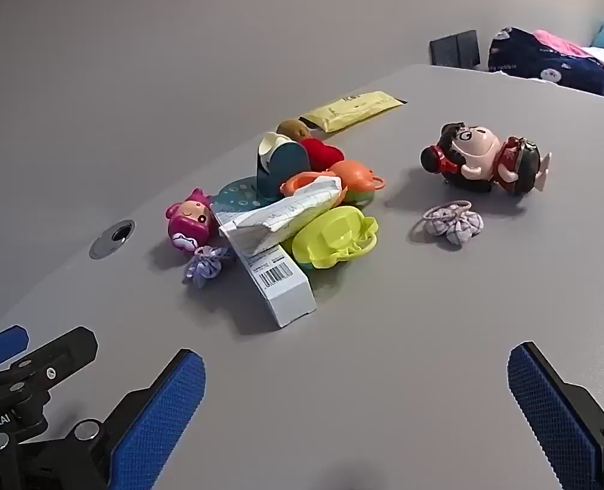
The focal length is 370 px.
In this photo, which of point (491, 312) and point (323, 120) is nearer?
point (491, 312)

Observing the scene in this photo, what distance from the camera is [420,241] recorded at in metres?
0.250

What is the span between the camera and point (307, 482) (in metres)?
0.148

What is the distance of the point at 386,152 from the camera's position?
363 millimetres

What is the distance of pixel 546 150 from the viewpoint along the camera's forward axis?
0.973ft

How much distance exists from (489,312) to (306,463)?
0.130 m

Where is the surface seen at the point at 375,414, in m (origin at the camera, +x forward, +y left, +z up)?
(0.166, -0.034, -0.084)

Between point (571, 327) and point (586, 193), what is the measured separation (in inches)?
5.72

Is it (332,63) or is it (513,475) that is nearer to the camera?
(513,475)

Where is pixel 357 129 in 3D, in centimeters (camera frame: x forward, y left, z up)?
(42.7, -6.4, 13.9)

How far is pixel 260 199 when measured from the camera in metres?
0.310

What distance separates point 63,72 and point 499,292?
45.7 centimetres

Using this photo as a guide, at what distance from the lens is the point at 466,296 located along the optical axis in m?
0.203

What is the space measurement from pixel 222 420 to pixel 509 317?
0.171 m

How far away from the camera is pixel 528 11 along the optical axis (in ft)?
2.575

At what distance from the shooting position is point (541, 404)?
3.03 inches

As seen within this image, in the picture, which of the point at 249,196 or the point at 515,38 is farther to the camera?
the point at 515,38

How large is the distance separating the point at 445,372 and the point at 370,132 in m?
0.312

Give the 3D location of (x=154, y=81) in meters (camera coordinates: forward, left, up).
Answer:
(0.382, 0.180, 0.190)

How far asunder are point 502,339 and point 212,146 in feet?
1.346

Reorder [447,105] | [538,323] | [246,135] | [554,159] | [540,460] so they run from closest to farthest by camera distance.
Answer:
[540,460], [538,323], [554,159], [447,105], [246,135]

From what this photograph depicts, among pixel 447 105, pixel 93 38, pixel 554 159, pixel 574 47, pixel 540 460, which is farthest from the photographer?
pixel 574 47

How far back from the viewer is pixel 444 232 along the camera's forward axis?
240 mm
